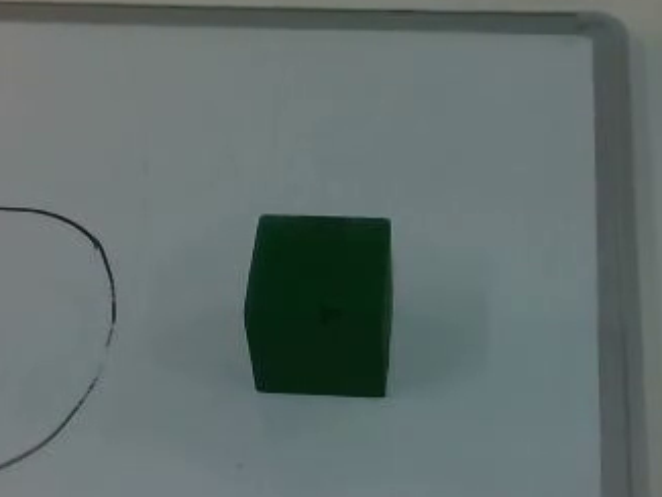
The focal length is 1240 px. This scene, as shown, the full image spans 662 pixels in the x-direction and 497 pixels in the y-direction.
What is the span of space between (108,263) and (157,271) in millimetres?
22

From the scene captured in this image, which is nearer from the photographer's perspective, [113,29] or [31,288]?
[31,288]

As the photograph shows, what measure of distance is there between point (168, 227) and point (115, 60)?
4.82 inches

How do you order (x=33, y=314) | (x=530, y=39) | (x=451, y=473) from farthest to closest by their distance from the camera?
(x=530, y=39) → (x=33, y=314) → (x=451, y=473)

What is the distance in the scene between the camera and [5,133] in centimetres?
58.5

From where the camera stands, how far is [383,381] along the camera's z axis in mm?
454

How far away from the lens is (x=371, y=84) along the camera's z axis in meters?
0.588

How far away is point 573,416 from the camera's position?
0.448m

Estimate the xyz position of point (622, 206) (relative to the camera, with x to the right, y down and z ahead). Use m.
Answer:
(0.122, -0.018, 0.521)

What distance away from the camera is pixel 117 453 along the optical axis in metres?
0.452

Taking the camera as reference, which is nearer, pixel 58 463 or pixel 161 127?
pixel 58 463

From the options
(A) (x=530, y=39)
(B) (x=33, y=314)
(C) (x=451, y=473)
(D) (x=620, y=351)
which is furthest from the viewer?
(A) (x=530, y=39)

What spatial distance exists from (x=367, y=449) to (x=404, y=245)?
10.3cm

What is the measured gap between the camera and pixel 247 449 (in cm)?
44.9

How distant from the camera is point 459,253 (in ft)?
1.669

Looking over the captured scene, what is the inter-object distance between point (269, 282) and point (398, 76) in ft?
0.624

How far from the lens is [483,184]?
536 mm

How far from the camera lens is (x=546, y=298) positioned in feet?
1.604

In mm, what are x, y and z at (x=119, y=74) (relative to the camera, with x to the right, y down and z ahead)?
(-101, -83, 608)

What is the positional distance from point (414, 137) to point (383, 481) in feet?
0.604

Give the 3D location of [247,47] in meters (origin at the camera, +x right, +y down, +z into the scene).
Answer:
(-0.040, -0.097, 0.615)

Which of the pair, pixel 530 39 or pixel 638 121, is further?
pixel 530 39

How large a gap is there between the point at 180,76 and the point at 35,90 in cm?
6.8
